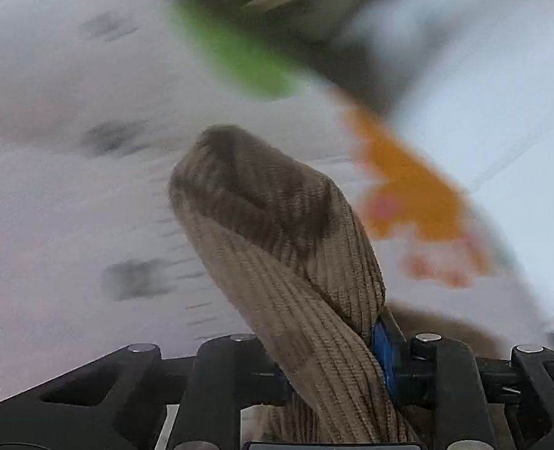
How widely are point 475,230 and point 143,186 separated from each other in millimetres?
364

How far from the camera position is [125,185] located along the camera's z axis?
0.278 metres

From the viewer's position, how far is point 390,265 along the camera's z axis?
37.6 cm

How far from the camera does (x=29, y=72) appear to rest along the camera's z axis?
0.265 meters

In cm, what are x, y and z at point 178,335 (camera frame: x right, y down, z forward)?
(-5.4, 5.9, 24.4)

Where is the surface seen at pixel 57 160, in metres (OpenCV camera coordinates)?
(-0.132, -0.037, 0.258)

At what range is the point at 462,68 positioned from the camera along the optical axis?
1.110m

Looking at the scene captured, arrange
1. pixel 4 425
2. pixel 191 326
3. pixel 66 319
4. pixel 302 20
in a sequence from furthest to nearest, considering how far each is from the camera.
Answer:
pixel 302 20 > pixel 191 326 > pixel 66 319 > pixel 4 425

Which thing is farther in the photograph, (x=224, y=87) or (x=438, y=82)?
(x=438, y=82)

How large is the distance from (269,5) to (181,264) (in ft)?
2.661

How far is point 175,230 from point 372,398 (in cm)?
20.1

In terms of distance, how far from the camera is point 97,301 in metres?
0.229

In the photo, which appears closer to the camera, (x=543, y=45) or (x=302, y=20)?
(x=543, y=45)

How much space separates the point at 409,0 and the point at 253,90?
131.5 centimetres

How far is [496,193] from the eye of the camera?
91.1 centimetres

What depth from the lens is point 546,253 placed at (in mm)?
763

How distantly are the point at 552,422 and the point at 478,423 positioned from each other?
1.2 centimetres

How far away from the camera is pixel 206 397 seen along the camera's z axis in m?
0.079

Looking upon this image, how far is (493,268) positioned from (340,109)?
0.783 ft

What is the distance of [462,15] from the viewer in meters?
1.164

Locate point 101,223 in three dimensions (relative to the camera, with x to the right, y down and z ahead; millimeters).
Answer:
(-100, 0, 256)

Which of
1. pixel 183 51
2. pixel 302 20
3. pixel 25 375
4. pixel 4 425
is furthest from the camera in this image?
pixel 302 20
